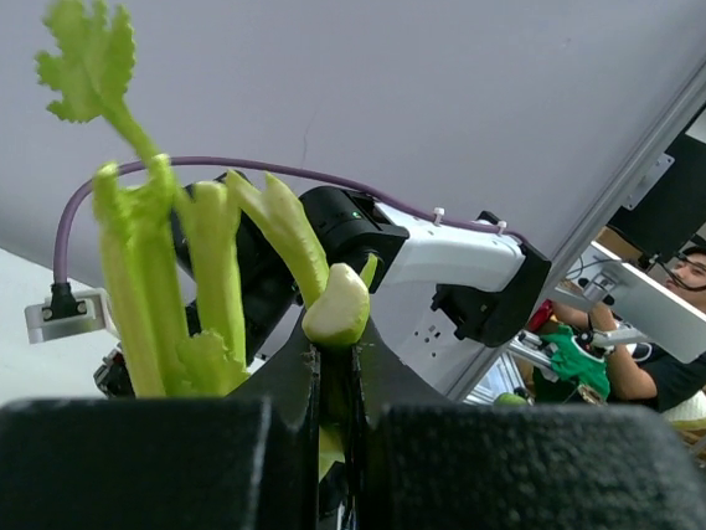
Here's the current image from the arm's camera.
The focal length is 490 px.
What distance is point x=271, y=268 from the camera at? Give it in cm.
33.5 cm.
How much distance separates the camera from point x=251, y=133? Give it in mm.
749 mm.
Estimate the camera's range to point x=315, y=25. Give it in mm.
676 mm.
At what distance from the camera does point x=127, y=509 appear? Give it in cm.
2.9 cm.
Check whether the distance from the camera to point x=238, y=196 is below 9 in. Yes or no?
Yes.
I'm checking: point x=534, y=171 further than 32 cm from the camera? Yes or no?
Yes.
